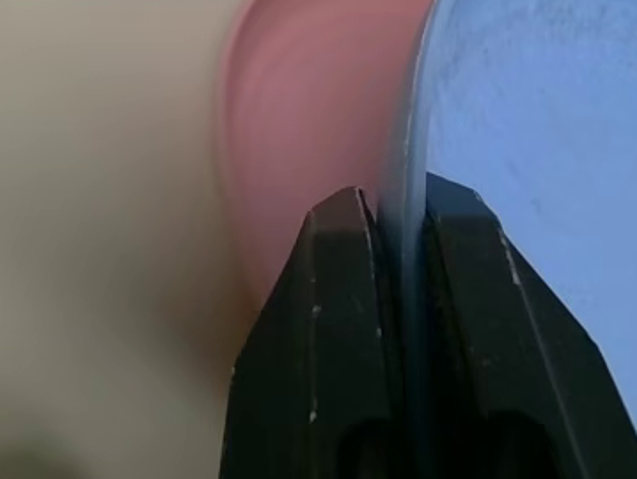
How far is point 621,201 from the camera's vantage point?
0.532ft

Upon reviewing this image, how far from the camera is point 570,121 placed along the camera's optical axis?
15.5 cm

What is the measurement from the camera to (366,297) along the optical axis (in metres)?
0.07

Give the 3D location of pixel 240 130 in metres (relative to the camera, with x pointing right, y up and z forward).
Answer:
(-0.021, 0.030, 0.192)

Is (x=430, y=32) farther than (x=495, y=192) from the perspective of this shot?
No

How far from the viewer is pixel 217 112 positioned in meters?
0.19

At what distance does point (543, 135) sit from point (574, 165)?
11 mm

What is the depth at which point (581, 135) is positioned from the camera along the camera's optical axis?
6.20 inches

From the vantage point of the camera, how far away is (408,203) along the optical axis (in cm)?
7.8

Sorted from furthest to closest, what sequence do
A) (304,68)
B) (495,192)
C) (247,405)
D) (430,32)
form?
(304,68), (495,192), (430,32), (247,405)

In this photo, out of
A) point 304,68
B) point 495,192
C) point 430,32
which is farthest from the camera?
point 304,68

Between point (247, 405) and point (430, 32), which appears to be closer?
point (247, 405)

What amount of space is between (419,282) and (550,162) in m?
0.08

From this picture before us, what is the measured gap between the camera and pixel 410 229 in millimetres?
77

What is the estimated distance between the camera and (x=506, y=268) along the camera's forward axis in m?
0.07

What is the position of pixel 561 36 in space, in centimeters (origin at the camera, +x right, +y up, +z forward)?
(5.5, 4.6, 15.6)

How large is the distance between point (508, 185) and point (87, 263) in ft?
0.30

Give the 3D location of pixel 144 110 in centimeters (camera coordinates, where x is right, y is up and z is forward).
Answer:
(-4.6, 3.4, 18.1)

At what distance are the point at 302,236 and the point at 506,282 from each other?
22 mm

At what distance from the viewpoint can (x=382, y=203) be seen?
0.09 metres

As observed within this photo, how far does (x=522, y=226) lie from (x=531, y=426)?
7.7 cm

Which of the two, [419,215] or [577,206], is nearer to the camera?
[419,215]
